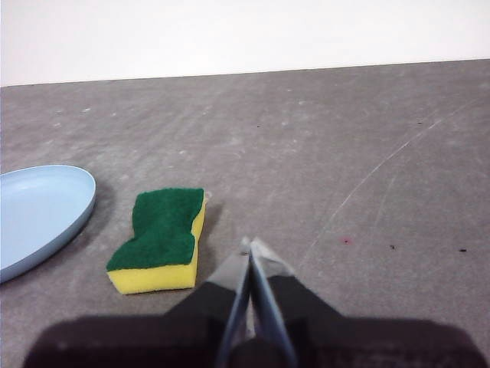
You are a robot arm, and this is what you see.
Tell me the horizontal and vertical moves to align the end effector with the sponge at (157, 260). Answer in centimetres. Roughly is fine. Don't use digits.
=> Left seven centimetres / down eight centimetres.
How far is it, along the gripper's heading, from the fingertips to the plate at (48, 199) in centimetres? Roughly is fine. Don't use digits.
=> Twenty-six centimetres.
Relative to where the hand is now, is the plate at (48, 199) left or right?
=> Left.
